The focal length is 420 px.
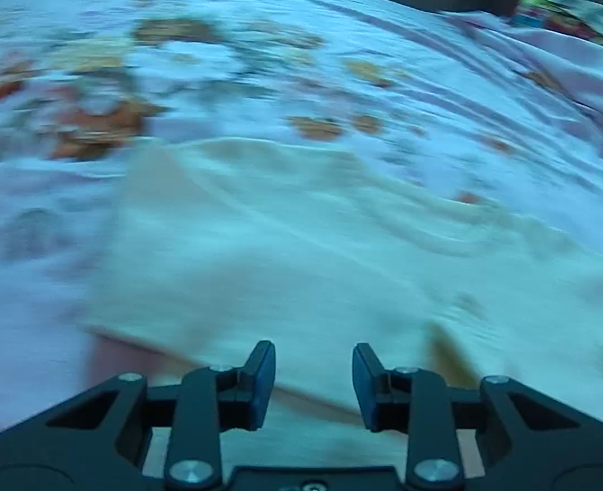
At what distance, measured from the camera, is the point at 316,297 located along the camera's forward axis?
254mm

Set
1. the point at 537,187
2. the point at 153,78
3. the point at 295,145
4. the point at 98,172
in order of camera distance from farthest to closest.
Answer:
the point at 537,187 > the point at 153,78 > the point at 295,145 > the point at 98,172

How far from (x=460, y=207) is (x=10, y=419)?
0.387 metres

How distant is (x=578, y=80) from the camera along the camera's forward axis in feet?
2.246

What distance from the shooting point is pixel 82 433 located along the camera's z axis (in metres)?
0.064

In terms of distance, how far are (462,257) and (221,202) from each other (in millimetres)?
197

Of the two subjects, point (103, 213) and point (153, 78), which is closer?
point (103, 213)

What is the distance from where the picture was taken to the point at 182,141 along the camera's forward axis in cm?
32.9

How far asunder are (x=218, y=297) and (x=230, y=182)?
110mm

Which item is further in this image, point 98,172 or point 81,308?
point 98,172

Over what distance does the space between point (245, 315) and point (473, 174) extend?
1.037 feet

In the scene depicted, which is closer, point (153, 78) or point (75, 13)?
point (153, 78)

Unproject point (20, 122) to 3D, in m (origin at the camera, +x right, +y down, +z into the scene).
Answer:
(-0.255, -0.112, 0.301)

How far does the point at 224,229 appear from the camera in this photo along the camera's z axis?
266mm

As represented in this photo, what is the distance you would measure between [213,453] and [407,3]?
1.906 m

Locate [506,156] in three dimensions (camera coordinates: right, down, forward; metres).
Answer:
(0.261, -0.114, 0.477)

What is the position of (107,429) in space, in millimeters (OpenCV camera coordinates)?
(-38, 35, 68)

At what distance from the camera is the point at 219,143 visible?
32.4 cm

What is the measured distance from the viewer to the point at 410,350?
24.0 cm

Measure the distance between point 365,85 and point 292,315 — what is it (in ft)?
1.214

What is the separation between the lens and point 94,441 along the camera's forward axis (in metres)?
0.063

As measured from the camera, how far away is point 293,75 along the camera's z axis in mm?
460

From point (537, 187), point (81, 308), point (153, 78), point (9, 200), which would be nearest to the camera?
point (81, 308)
